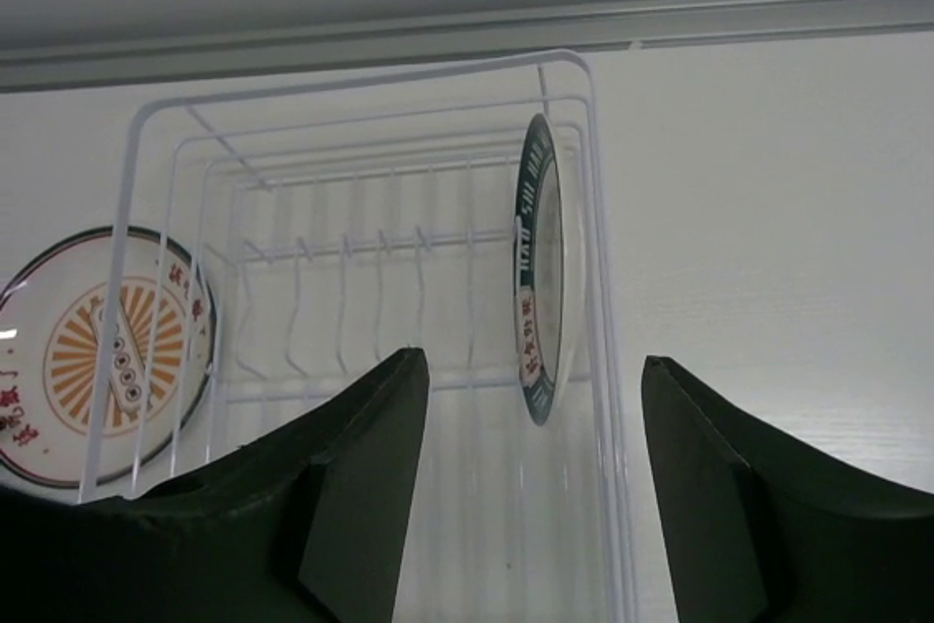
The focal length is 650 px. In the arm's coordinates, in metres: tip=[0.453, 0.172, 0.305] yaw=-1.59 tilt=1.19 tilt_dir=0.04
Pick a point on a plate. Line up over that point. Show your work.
Plate: at (541, 311)
Going straight down, the gripper lands at: (600, 455)
Gap right in the picture ≈ -0.035 m
Gap up in the picture ≈ 0.094 m
Picture right, in the arm's axes = (cos(yaw), sin(yaw)) = (cos(-1.59), sin(-1.59)) = (-0.019, -1.000)
Picture up, in the arm's axes = (-sin(yaw), cos(yaw)) = (1.000, -0.019)
Move = gap right × picture right + gap up × picture up = -0.035 × (-0.019, -1.000) + 0.094 × (1.000, -0.019) = (0.095, 0.033) m
Target = tip + move = (0.453, 0.172) + (0.095, 0.033) = (0.548, 0.205) m
Distance to move = √(0.095² + 0.033²) = 0.101 m
Lined up before moving (within 0.02 m)? 0.101 ≥ 0.02, so no
